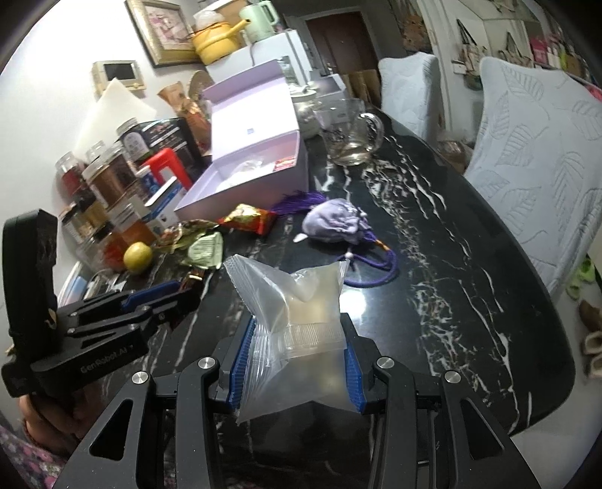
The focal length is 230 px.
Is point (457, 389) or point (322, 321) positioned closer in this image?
point (457, 389)

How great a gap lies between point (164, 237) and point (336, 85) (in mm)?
574

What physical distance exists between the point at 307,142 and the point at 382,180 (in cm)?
32.0

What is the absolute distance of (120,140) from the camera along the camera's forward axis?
372mm

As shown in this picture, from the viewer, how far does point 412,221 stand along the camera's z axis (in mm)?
235

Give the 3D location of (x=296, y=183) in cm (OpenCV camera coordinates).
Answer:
(0.0, -10.4, 31.9)

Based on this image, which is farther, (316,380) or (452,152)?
(452,152)

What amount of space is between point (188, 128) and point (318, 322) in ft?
2.061

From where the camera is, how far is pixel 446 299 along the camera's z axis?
159 mm

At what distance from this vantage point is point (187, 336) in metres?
0.223

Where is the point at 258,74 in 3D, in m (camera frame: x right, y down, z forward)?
(-0.103, -0.491, 0.477)

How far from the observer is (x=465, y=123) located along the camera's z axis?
1.395 metres

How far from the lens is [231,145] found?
19.56 inches

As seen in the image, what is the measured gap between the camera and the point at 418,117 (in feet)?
1.817

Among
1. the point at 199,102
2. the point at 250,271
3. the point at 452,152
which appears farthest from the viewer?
the point at 452,152

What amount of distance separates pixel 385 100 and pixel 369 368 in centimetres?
105.9

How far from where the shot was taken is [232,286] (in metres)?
0.256

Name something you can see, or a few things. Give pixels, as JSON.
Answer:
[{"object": "clear zip bag", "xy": [297, 305]}]
